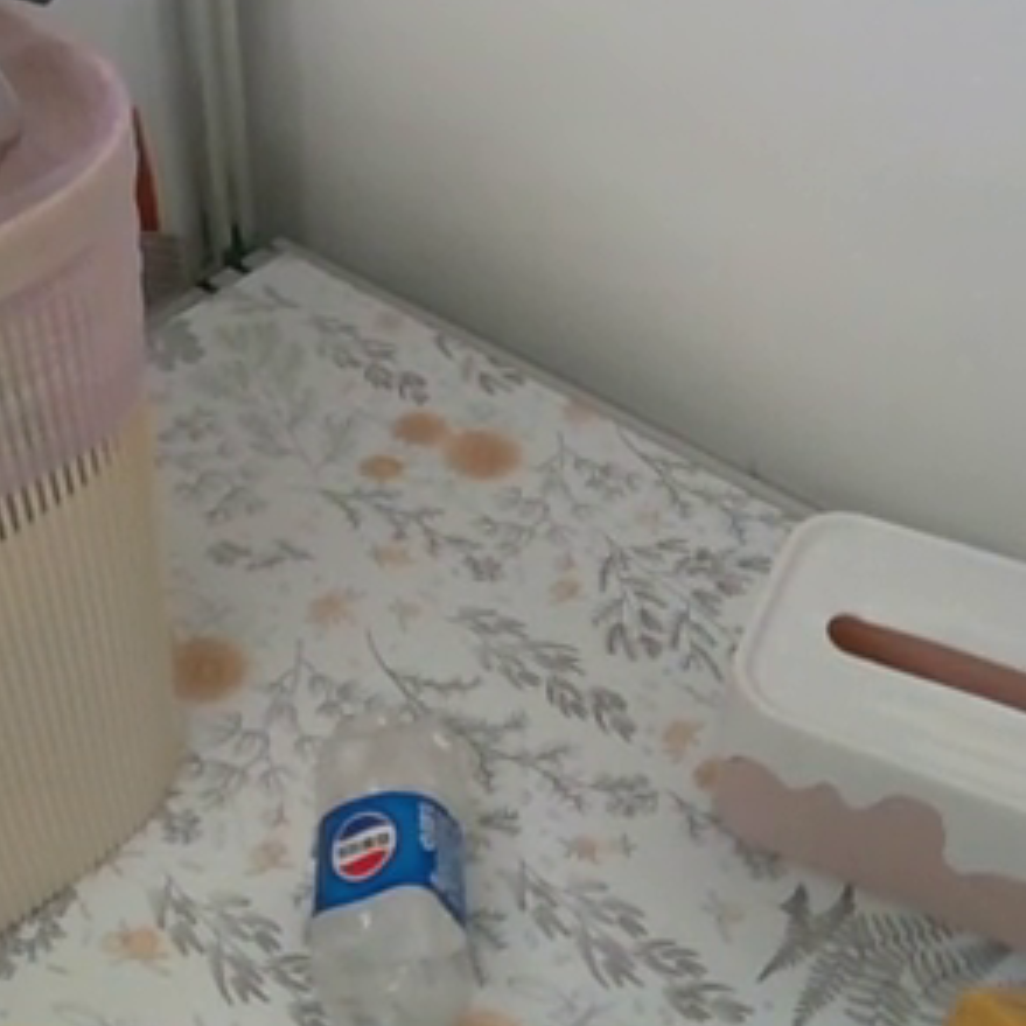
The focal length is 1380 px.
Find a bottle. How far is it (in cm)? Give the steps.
Pixel: (393, 968)
Edges: (309, 925), (463, 923)
Apparent span = √((463 - 309)² + (925 - 923)²) = 154 px
Real span ≈ 5.6 cm
Depth = focal length · real span / apparent span = 1380 · 5.6 / 154 = 50.2 cm
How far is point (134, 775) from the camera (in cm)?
55.4
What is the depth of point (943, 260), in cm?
63.4
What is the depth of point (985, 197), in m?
0.605
